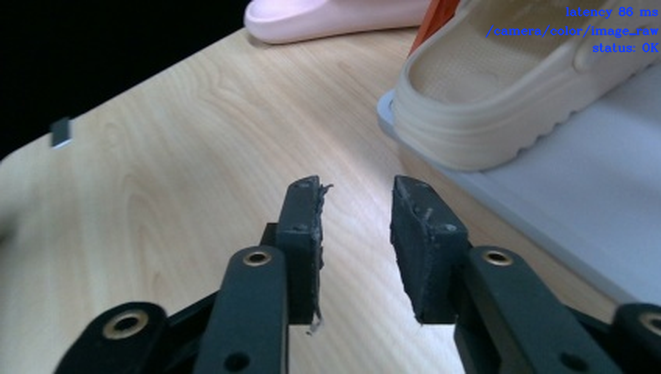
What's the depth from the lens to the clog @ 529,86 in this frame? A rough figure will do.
Its depth is about 0.18 m.
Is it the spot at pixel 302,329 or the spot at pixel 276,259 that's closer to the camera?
That would be the spot at pixel 276,259.
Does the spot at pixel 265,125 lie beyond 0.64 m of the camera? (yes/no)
No
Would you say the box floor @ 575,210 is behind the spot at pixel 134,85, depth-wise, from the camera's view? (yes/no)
No
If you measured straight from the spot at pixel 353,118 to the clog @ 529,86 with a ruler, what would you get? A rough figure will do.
I'd say 0.14 m.
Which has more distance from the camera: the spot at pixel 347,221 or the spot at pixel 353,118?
My answer is the spot at pixel 353,118.
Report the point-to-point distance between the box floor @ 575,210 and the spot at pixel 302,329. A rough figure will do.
The distance is about 0.17 m.
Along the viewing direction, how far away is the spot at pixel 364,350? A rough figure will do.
I'd say 0.18 m.
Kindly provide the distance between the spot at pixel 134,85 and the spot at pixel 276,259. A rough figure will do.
Close to 0.44 m.
